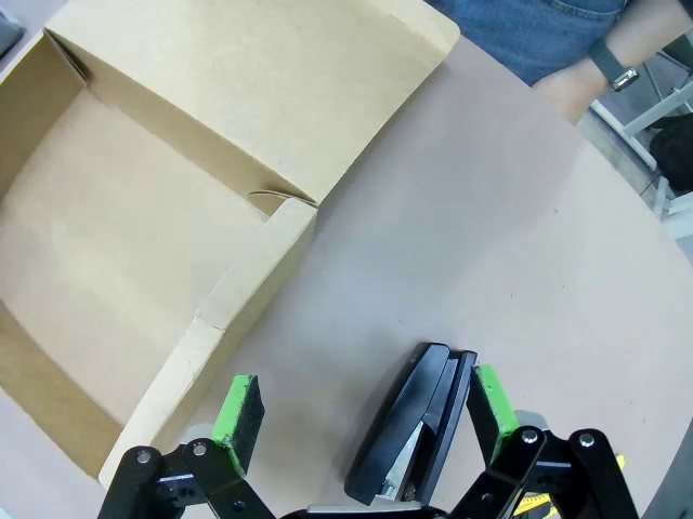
The photo places the stapler at (417,427) at a depth of 8.9 in.
Depth comparison of the wristwatch at (606,66) and the spot at (207,51): the farther is the wristwatch at (606,66).
The Euclidean distance from the spot at (170,202) to the box at (162,216) measures 0.4 in.
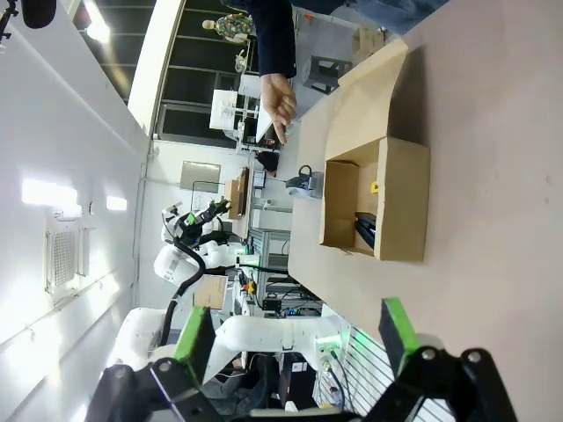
The photo places the spot at (449,90) at a depth of 16.2 in.
Depth comparison of the box at (379,206) and the spot at (395,405): the farther is the box at (379,206).
The Euclidean distance from the spot at (53,136) to the box at (379,206) measures 110.2 in.
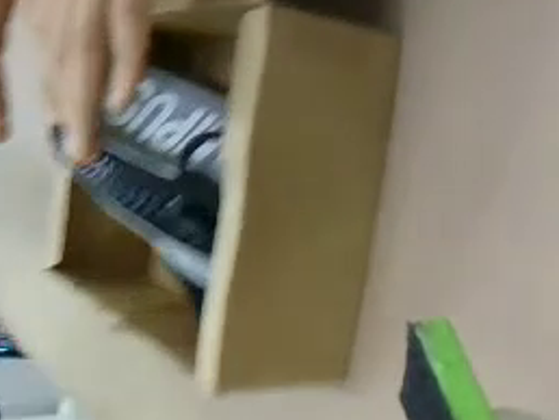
The photo places the box at (302,176) at a depth of 14.5 in.
Depth comparison of the spot at (378,133) and the spot at (20,256): the farther is the spot at (20,256).
The Euclidean distance from the box at (302,176) to the spot at (378,133) measures 2.0 in.
